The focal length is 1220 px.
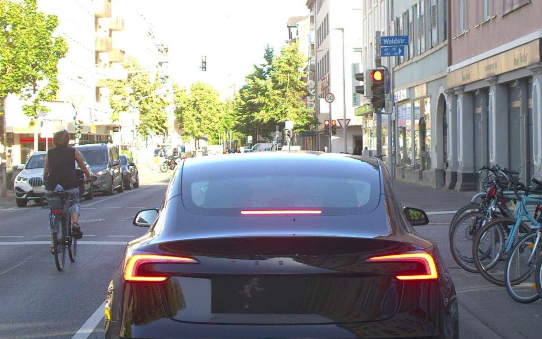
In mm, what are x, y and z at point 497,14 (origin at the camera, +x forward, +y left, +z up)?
(34099, -6354, 4330)

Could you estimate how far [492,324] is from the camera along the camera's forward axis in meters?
10.2

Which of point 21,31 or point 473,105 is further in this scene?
point 21,31

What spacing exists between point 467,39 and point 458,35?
6.40ft

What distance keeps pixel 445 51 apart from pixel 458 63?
2.52 metres

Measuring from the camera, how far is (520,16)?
30.5 m

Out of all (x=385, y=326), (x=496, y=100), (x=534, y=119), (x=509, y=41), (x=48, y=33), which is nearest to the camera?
(x=385, y=326)

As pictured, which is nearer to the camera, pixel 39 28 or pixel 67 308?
pixel 67 308

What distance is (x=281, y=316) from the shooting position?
569 cm

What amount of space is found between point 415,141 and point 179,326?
47.1 m

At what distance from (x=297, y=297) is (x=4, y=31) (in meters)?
39.4

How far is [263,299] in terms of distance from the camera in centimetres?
575

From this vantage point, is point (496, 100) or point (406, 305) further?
point (496, 100)

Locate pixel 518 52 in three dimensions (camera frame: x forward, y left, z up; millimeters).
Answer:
(30499, -6203, 2919)

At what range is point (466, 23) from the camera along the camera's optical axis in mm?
38841

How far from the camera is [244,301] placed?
576 centimetres

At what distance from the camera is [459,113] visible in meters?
39.1

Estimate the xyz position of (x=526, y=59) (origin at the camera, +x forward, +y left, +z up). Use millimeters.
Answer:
(29618, -6223, 2657)

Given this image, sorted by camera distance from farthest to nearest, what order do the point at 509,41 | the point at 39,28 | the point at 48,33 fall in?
the point at 48,33, the point at 39,28, the point at 509,41

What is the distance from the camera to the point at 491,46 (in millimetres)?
34461

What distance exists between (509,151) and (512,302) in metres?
21.3

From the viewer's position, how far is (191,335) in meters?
5.76

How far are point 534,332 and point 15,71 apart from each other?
45895 mm
